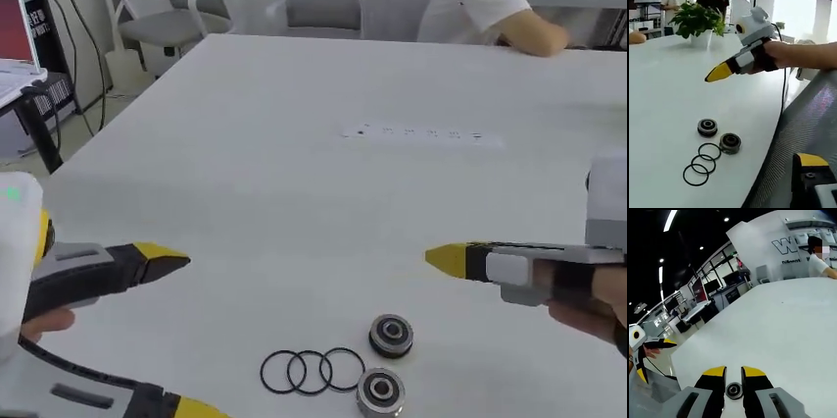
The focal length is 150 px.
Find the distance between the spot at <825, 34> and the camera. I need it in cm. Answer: 426.0cm
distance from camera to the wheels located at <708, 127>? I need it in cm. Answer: 30.1cm
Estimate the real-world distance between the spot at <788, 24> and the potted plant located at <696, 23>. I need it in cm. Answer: 509.3cm
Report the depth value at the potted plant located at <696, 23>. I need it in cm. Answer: 79.6cm
